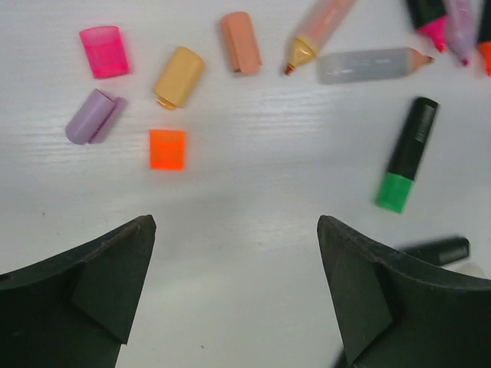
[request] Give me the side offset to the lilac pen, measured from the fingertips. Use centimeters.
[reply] right by 18.8 centimetres
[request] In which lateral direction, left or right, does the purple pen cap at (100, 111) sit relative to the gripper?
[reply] left
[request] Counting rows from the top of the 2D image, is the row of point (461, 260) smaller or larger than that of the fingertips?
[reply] larger
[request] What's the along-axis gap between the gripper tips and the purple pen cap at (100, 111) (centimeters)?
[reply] about 9.1 centimetres
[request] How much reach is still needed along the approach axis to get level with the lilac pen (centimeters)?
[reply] about 18.4 centimetres
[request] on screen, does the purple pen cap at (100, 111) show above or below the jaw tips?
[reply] above
